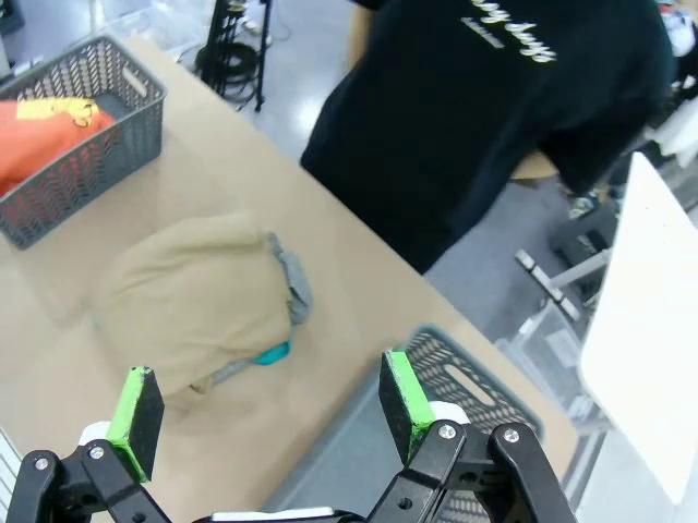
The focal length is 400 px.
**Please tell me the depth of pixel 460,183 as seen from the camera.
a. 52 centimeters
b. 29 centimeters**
a.

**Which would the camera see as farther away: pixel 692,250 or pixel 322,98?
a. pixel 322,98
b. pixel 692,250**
a.

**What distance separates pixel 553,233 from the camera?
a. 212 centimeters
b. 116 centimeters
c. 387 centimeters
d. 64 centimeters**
a.

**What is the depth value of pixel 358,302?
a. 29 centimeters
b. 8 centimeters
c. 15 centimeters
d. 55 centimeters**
d.

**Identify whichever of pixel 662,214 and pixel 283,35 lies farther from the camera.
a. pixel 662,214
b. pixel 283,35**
b.

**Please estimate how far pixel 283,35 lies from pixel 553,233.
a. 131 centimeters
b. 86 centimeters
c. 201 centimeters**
c.

